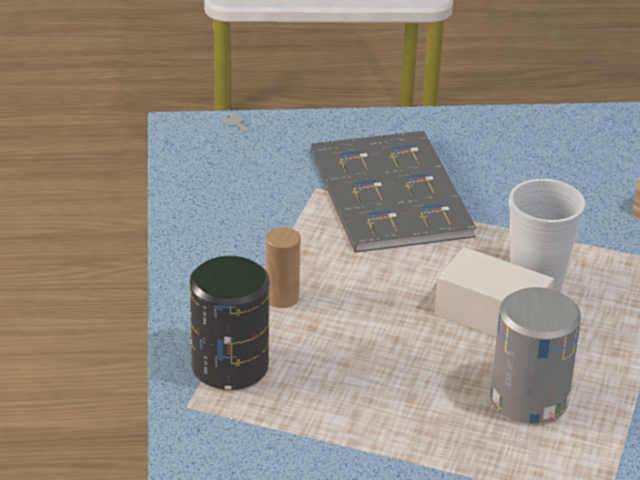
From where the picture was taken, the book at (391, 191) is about 189 cm away.
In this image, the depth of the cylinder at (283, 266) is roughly 171 cm.
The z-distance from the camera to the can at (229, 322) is 159 cm.
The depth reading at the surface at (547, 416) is 160 cm.
